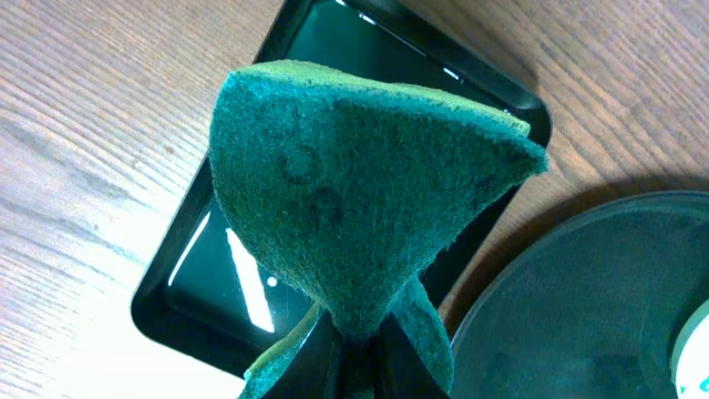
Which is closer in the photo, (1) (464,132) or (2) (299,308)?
(1) (464,132)

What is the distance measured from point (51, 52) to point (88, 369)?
24.0 centimetres

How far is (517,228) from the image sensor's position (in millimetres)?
292

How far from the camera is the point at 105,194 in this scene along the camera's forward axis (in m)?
0.259

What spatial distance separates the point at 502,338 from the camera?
30.6 cm

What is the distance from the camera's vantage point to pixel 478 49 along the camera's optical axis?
0.853 ft

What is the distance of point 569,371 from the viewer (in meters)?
0.319

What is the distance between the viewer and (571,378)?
321 mm

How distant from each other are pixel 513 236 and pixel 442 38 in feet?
0.541

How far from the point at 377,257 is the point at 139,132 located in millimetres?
243

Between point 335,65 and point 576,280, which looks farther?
point 576,280

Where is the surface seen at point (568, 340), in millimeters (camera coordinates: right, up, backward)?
(186, -123, -313)

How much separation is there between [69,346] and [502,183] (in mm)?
351

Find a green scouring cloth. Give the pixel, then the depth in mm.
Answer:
[355,188], 73 mm

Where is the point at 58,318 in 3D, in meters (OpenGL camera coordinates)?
(-0.231, -0.092, -0.275)

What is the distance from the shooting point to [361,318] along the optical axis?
8.1 centimetres

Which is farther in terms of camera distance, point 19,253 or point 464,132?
point 19,253

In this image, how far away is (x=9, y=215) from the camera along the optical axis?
25.7 centimetres
